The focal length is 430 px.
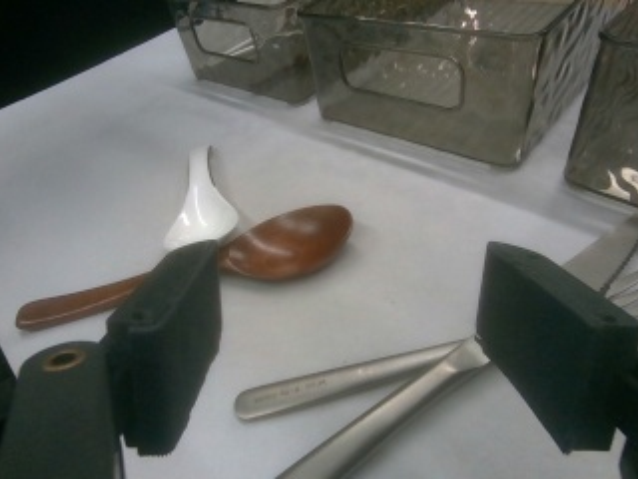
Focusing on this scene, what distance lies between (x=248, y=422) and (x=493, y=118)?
0.636 ft

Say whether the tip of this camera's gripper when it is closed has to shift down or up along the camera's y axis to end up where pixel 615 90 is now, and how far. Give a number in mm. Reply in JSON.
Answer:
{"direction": "up", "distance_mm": 70}

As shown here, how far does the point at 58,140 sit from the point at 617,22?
16.05 inches

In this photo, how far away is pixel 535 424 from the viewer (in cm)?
15.3

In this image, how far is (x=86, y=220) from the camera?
28.7 cm

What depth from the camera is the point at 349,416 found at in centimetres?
16.6

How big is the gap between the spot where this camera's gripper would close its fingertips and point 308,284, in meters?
0.10

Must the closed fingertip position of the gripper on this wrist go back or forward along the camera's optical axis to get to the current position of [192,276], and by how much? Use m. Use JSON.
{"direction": "back", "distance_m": 0.031}

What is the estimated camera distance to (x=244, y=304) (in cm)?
21.4

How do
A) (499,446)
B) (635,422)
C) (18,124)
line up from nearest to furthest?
(635,422), (499,446), (18,124)

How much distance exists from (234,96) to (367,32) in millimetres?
169

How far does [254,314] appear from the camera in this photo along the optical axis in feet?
0.68

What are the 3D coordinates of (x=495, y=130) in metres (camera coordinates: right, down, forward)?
(0.096, -0.059, 0.238)

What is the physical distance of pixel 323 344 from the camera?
0.625 ft

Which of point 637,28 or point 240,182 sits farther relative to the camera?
point 240,182

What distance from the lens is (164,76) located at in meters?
0.44

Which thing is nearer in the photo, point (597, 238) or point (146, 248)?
point (597, 238)

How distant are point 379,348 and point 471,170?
0.13 metres

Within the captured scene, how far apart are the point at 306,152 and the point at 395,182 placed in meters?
0.07

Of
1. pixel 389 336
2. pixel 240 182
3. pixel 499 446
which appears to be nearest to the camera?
pixel 499 446

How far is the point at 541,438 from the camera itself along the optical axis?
0.492 feet

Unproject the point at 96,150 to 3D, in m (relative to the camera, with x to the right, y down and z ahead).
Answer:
(-0.184, -0.074, 0.354)

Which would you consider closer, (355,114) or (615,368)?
(615,368)

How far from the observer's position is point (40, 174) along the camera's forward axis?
343mm

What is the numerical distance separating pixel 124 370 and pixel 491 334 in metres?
0.07

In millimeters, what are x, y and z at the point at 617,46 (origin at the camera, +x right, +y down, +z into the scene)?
(120, -77, 176)

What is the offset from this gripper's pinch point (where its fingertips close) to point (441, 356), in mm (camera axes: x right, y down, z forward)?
(42, 40, 60)
